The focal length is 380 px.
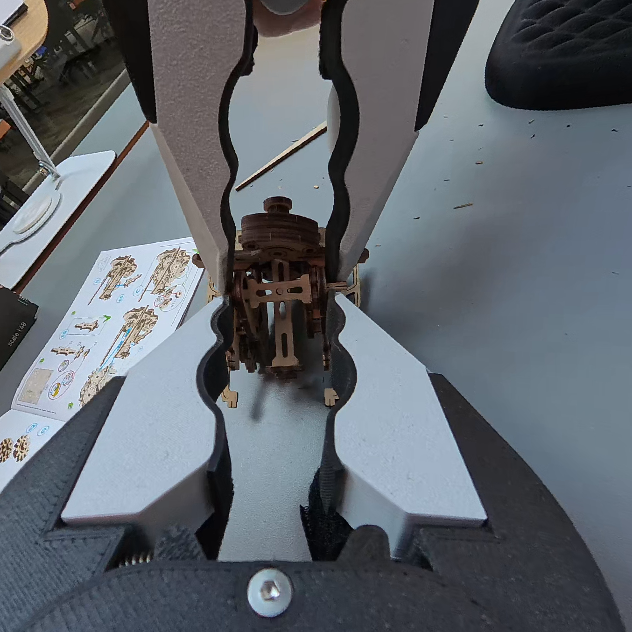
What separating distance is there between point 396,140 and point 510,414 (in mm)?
103

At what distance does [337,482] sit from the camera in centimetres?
7.1

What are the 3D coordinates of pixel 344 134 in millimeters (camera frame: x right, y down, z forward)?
(8, -59, 127)

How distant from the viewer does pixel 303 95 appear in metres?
0.333

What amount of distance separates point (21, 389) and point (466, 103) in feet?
1.198

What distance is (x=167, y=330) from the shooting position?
238 mm

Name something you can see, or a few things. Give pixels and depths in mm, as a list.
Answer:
- black cushion (619, 14): 203 mm
- grey table (512, 319): 160 mm
- open instruction booklet (124, 319): 263 mm
- thin wooden strip (283, 156): 289 mm

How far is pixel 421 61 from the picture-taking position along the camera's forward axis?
0.112m

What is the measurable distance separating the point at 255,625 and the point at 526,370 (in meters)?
0.135

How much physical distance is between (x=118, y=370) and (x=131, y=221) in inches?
6.77

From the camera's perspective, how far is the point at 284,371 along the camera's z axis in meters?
0.162

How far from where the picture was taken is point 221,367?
10.5cm

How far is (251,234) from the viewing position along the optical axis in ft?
0.476

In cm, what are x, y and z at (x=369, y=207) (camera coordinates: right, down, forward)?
(1.7, -3.6, 13.2)

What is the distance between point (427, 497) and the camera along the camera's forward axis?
67 mm
